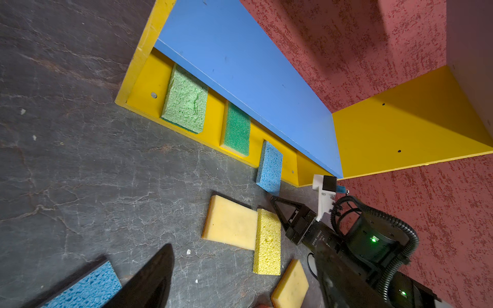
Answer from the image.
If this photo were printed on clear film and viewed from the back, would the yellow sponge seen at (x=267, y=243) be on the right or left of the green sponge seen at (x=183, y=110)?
left
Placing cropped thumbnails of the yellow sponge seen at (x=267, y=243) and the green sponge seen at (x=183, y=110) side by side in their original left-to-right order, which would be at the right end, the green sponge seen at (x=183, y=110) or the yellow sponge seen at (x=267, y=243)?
the yellow sponge
